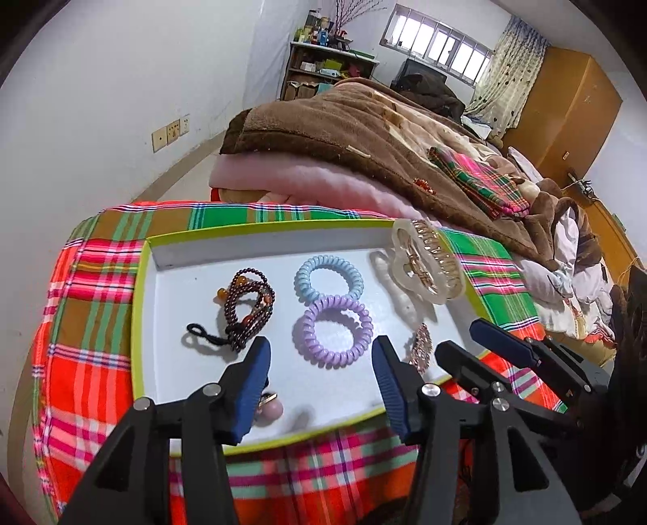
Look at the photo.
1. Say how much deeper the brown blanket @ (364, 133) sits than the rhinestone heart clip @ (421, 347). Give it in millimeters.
227 millimetres.
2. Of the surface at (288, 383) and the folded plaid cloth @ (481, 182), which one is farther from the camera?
The folded plaid cloth @ (481, 182).
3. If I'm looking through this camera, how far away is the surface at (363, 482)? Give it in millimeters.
122 millimetres.
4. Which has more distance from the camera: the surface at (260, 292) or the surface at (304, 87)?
The surface at (304, 87).
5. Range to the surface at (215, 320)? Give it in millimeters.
167 millimetres.
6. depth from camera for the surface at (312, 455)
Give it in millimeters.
128 millimetres.
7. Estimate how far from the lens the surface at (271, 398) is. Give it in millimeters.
132 millimetres.
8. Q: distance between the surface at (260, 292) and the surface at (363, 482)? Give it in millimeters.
156 millimetres.
